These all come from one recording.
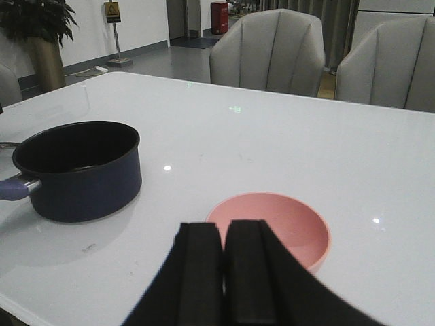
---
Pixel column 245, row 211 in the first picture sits 422 millimetres from the camera.
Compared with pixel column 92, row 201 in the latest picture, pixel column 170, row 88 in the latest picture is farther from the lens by 557 millimetres.
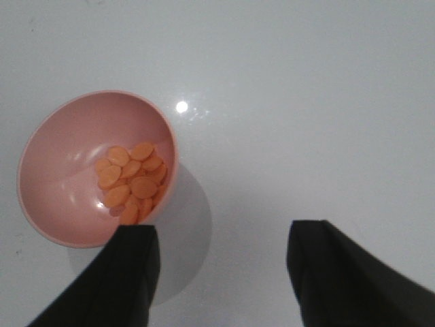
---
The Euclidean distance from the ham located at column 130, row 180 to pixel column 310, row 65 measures 222 millimetres.
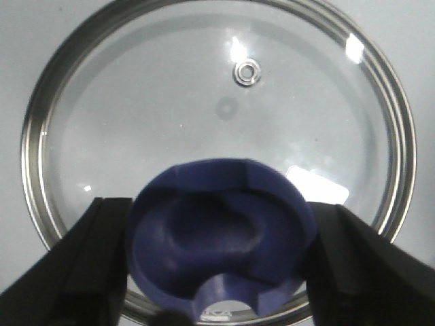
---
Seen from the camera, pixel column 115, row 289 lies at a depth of 83 millimetres.
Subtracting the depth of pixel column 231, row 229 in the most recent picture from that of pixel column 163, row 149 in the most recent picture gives 66 millimetres.
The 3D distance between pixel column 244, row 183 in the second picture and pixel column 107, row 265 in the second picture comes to 234 millimetres.
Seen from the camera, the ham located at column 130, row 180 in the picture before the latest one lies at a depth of 314 millimetres.
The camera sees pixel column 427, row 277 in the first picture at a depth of 377 millimetres.
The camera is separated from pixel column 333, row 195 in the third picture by 166 millimetres.
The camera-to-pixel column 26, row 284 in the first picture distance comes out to 375 millimetres.
